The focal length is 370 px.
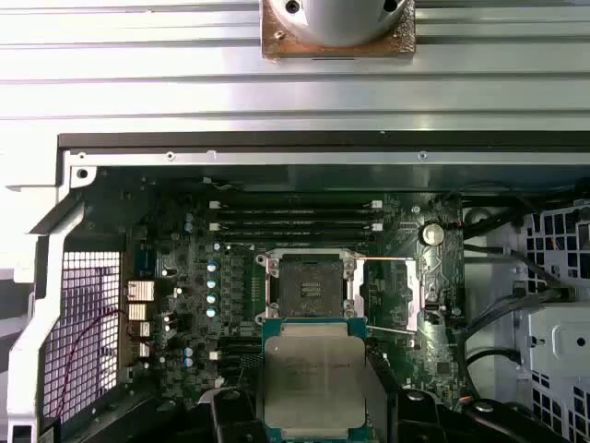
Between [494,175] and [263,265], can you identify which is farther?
[263,265]

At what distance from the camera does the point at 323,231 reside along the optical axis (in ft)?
1.125

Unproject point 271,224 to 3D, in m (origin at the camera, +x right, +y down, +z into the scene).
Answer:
(-0.020, -0.001, 0.345)

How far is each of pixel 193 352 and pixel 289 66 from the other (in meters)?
0.297

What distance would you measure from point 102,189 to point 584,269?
1.147 ft

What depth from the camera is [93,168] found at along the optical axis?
20.3 cm

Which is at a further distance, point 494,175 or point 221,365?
point 221,365

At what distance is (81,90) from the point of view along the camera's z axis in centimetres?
38.2

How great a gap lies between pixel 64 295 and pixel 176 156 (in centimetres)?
12.5

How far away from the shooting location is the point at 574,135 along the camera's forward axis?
0.637 ft

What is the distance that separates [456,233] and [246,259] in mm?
199

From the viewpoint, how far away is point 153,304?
1.081 feet

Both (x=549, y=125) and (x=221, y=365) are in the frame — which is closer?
(x=221, y=365)

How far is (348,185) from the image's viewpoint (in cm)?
32.4

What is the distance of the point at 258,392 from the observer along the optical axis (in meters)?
0.126

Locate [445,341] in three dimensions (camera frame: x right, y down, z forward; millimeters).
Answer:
(141, 107, 336)

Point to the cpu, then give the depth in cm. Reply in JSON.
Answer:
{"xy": [313, 374], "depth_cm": 15.3}

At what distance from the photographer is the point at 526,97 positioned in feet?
1.211
